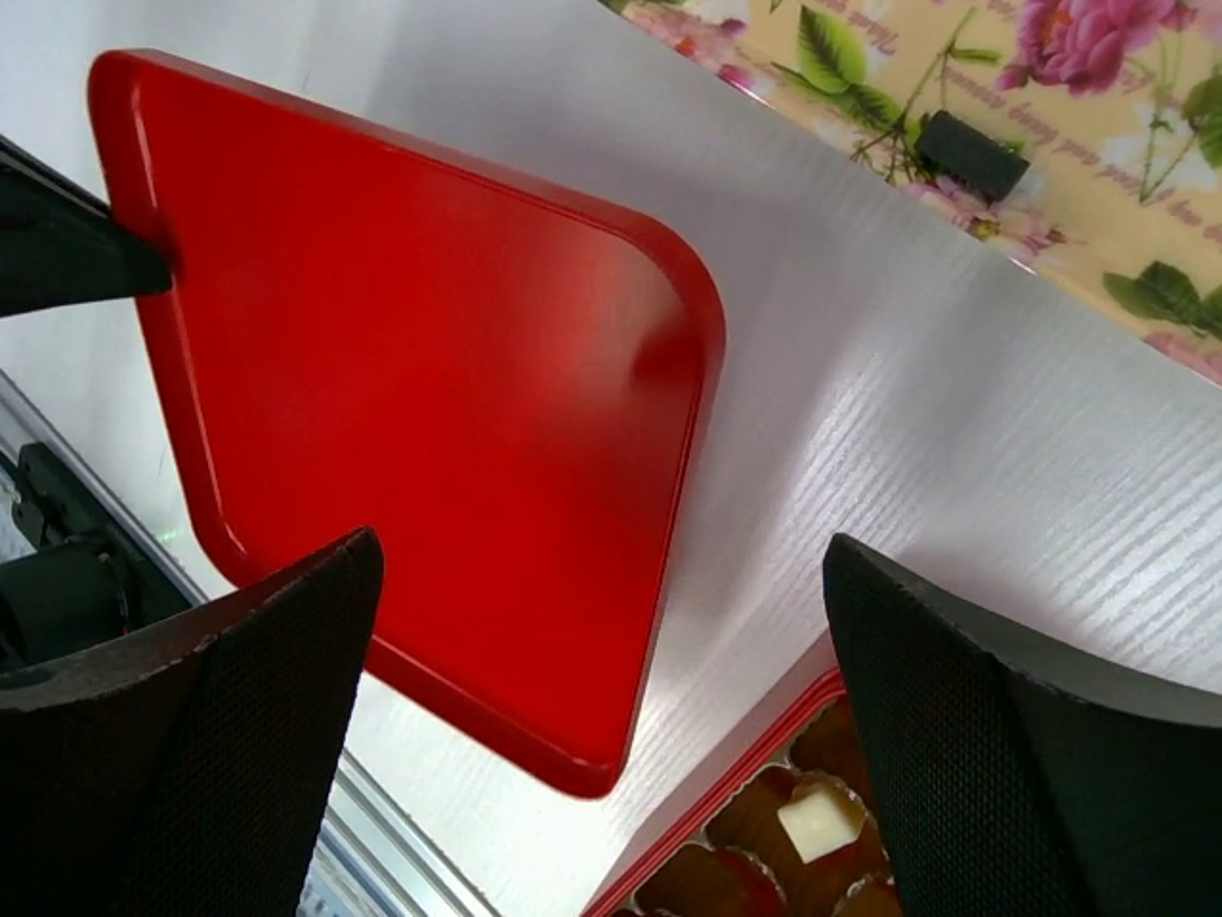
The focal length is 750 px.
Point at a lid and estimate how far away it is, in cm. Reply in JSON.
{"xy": [447, 352], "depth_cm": 19.5}
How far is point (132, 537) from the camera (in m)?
0.43
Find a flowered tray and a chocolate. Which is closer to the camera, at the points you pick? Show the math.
Flowered tray: at (1100, 90), depth ≈ 17.3 cm
Chocolate: at (697, 883), depth ≈ 23.6 cm
Compare the depths: 17.3 < 23.6
Closer: flowered tray
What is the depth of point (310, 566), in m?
0.12
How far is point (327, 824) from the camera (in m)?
0.40
